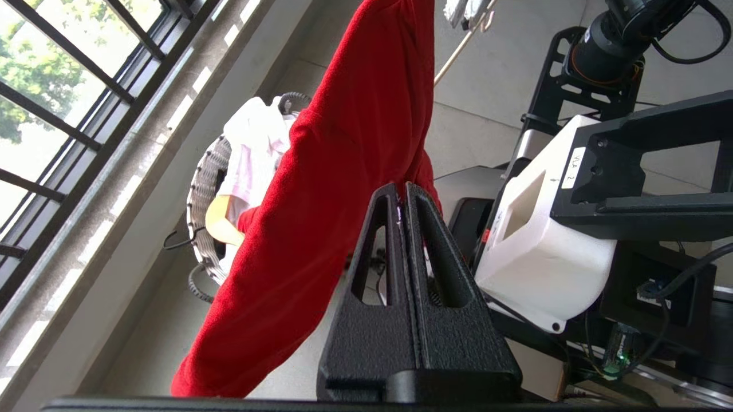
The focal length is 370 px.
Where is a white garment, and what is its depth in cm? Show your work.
Position in the image: (258, 127)
Opposite edges: (227, 195), (277, 96)
Size in pixels = √((277 - 227)² + (195 - 96)²) = 111 px
Real size ≈ 22.8 cm
Distance from the camera = focal length × real size / size in pixels = 370 × 22.8 / 111 = 76.0 cm
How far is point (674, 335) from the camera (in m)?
0.460
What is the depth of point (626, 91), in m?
0.588
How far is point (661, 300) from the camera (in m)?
0.472
